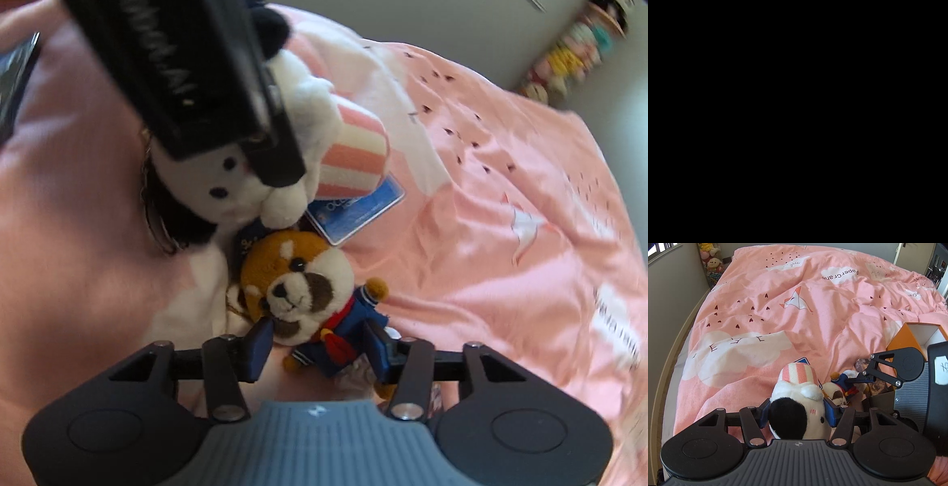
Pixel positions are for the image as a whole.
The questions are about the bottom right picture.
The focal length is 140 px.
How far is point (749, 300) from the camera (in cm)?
39.0
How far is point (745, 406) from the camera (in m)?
0.149
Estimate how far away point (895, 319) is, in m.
0.366
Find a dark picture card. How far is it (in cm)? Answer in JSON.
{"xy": [861, 362], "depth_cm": 28.5}
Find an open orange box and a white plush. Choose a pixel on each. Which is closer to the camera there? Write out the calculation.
Open orange box: pixel (910, 336), depth ≈ 23.3 cm
White plush: pixel (796, 397), depth ≈ 12.9 cm
Compare the depths: 12.9 < 23.3
Closer to the camera: white plush
